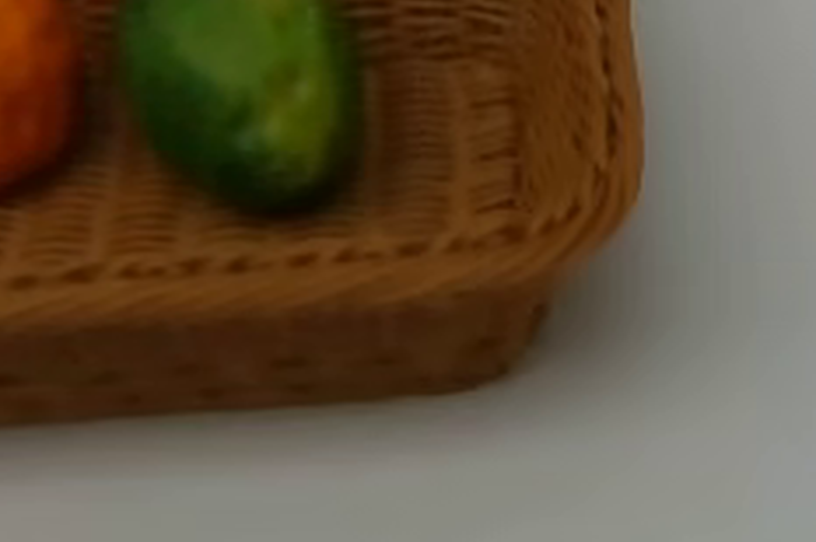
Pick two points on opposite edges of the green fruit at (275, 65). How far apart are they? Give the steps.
Real size ≈ 6.1 cm
Opposite edges: (131, 94), (355, 50)
Apparent size = sqrt((355 - 131)^2 + (94 - 50)^2) = 228 px
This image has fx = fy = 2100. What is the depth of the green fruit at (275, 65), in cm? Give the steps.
Distance = focal length * real size / apparent size = 2100 * 6.1 / 228 = 56.2 cm
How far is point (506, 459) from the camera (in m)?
0.521
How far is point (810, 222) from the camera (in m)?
0.576
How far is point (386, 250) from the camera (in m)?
0.476
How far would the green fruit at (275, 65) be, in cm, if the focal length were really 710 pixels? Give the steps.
Distance = focal length * real size / apparent size = 710 * 6.1 / 228 = 19.0 cm
